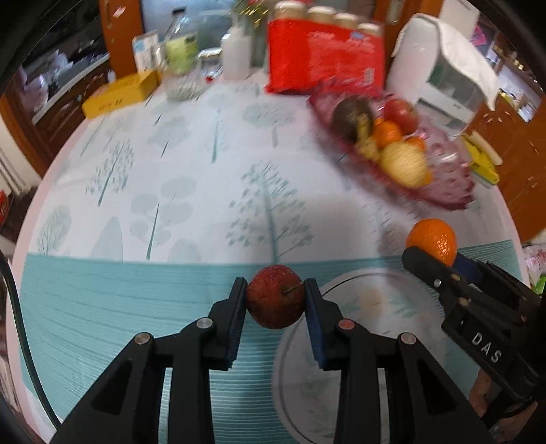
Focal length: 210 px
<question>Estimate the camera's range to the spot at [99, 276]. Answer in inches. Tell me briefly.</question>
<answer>Seen from the camera, the spot at [99, 276] lies at a depth of 6.5 inches.</answer>
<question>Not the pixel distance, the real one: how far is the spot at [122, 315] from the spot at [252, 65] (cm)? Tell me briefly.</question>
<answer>The real-world distance between the spot at [122, 315] and the spot at [252, 65] is approximately 59.7 centimeters.</answer>
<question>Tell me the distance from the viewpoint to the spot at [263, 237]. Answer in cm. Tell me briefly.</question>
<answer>The spot at [263, 237] appears at a camera distance of 20.1 centimeters.</answer>
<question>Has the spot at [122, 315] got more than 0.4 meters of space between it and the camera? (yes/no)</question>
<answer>No.</answer>
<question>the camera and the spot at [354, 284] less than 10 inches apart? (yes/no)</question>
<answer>Yes.</answer>
